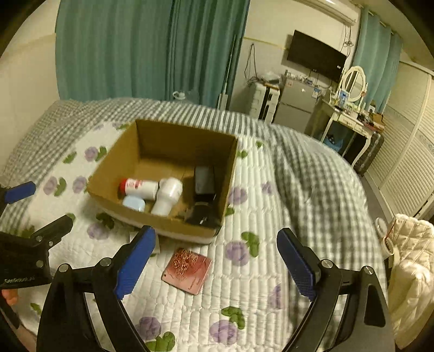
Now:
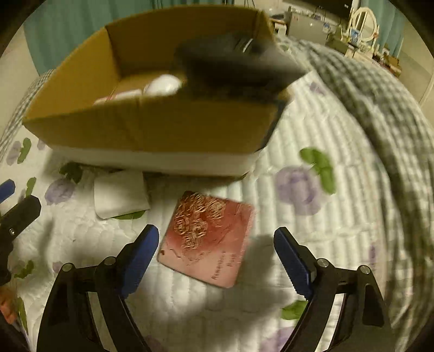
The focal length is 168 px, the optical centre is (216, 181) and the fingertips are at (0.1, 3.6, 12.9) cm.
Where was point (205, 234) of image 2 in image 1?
[187, 269]
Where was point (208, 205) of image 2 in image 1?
[189, 255]
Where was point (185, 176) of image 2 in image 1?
[179, 240]
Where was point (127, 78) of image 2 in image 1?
[144, 159]
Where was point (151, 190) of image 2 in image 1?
[161, 244]
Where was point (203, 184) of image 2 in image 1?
[188, 245]
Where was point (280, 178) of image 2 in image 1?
[227, 247]
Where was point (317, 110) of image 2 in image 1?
[260, 207]
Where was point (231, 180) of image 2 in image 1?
[202, 245]
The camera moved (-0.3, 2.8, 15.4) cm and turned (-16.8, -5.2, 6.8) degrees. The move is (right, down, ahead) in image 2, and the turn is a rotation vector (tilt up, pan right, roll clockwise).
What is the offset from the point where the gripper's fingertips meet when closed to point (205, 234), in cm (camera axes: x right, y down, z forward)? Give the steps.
Same point in image 1: (187, 269)
Lens distortion: too large to triangulate
Depth by eye ≈ 12.6 cm
Right of the camera = (x − centre x) × depth ÷ focal length = (205 − 216) × 12.6 ÷ 168 = -0.8 cm
Down from the camera = (y − centre y) × depth ÷ focal length = (234 − 181) × 12.6 ÷ 168 = 4.0 cm
From the fingertips = (right, down, depth) − fingertips = (-0.8, 4.0, 12.6) − (0.1, 3.6, 12.9) = (-0.9, 0.4, -0.3) cm
Would the fingertips close on that exact spot? yes
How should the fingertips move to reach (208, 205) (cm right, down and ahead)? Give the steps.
Same point in image 1: (189, 255)
Lens distortion: small
Corrected for the turn = (189, 255) rotated by (16.8, 5.2, -6.8) degrees = (211, 203)
Shift in x = 211 − 208 = 3 px, too small to triangulate
Depth by eye ≈ 13.7 cm
Right of the camera = (x − centre x) × depth ÷ focal length = (208 − 216) × 13.7 ÷ 168 = -0.7 cm
Down from the camera = (y − centre y) × depth ÷ focal length = (205 − 181) × 13.7 ÷ 168 = 2.0 cm
From the fingertips = (right, down, depth) − fingertips = (-0.7, 2.0, 13.7) − (0.1, 3.6, 12.9) = (-0.8, -1.6, 0.8) cm
Would the fingertips close on that exact spot? maybe
